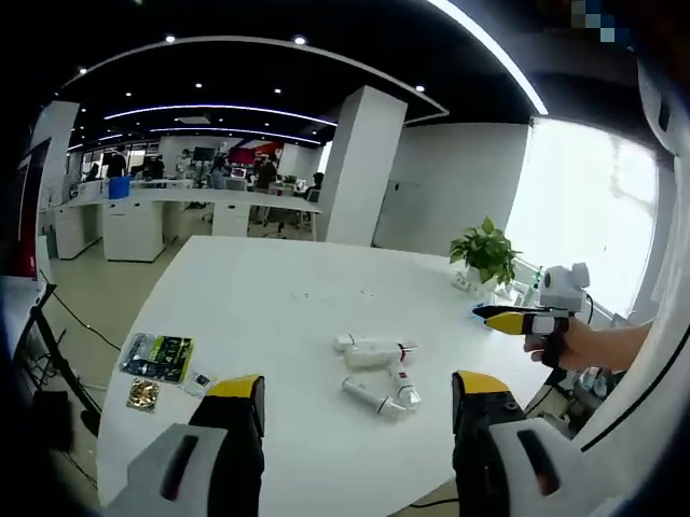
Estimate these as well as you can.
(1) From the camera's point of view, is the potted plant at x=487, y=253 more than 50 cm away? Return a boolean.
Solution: True
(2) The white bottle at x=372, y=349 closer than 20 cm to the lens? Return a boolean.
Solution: False
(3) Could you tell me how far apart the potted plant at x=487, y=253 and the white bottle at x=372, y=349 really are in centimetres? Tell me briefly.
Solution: Roughly 78.7 cm.
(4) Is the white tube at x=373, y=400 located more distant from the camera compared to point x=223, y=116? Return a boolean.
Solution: False
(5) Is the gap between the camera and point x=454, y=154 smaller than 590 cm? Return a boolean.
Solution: True
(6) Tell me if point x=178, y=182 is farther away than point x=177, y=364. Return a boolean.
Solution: True
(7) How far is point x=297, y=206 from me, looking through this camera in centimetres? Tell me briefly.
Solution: Somewhere near 252.5 cm.
